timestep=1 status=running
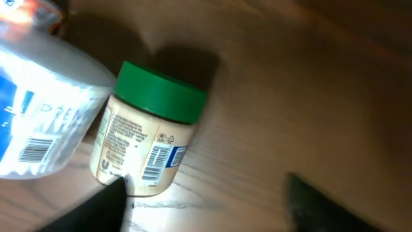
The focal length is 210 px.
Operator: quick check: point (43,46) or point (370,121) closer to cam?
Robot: The nearer one is point (43,46).
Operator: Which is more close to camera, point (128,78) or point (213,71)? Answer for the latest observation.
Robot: Point (128,78) is closer to the camera.
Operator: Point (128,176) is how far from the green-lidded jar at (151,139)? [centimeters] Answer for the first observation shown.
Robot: Estimated: 3.1 centimetres.
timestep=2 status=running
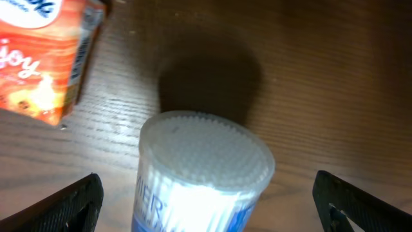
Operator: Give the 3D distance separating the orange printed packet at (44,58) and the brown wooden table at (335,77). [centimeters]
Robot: Straight line: 19.7 centimetres.
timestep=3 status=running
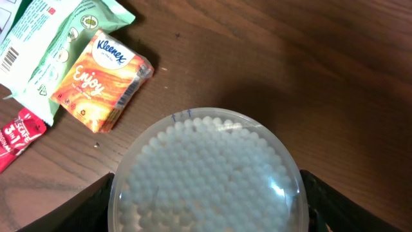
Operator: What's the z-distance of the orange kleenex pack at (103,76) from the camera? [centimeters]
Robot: I'd say 17.1 centimetres.
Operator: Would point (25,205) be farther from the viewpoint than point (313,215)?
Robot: yep
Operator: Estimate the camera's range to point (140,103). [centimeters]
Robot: About 19.8 centimetres from the camera.
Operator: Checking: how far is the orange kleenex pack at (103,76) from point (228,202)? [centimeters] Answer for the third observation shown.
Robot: Around 14.6 centimetres.
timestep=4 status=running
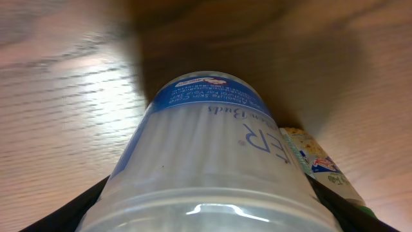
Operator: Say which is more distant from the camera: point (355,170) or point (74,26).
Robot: Point (355,170) lies farther out.
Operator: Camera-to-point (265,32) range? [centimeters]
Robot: Approximately 10.7 centimetres.
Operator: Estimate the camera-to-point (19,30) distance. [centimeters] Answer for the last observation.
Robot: 8.8 centimetres, roughly.
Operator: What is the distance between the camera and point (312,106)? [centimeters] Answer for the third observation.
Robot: I'd say 19.4 centimetres.
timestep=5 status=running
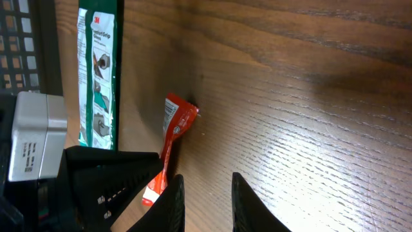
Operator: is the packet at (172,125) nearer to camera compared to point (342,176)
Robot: nope
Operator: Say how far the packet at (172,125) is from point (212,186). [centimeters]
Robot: I'd say 6.8 centimetres.
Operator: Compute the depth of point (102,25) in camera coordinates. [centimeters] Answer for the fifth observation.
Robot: 27.5 centimetres from the camera.
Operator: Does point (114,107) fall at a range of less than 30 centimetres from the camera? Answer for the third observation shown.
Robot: yep
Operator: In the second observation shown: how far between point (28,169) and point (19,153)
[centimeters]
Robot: It comes to 1.5 centimetres.
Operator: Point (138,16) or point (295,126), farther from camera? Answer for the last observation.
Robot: Point (138,16) is more distant.
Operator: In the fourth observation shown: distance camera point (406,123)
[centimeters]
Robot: Looks like 17.7 centimetres.
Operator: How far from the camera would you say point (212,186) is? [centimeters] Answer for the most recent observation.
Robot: Close to 19.7 centimetres.
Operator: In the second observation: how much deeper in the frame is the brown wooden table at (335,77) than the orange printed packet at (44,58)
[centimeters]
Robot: Just about 6.3 centimetres.
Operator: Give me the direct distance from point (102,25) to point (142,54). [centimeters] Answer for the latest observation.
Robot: 8.8 centimetres
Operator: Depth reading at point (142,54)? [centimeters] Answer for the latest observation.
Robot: Roughly 24.0 centimetres from the viewpoint.
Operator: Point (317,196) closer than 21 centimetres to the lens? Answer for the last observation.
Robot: yep
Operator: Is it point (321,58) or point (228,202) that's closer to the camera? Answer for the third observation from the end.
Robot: point (228,202)
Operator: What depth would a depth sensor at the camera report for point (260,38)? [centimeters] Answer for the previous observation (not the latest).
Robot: Point (260,38) sits about 10.8 centimetres away.
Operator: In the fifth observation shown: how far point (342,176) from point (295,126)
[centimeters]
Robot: I'd say 3.8 centimetres.
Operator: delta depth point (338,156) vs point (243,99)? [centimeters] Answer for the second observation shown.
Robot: Just about 4.0 centimetres.
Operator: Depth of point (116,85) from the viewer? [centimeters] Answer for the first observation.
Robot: Somewhere near 14.2 centimetres.
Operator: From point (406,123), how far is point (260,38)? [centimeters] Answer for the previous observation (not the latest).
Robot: Best guess: 16.6 centimetres.
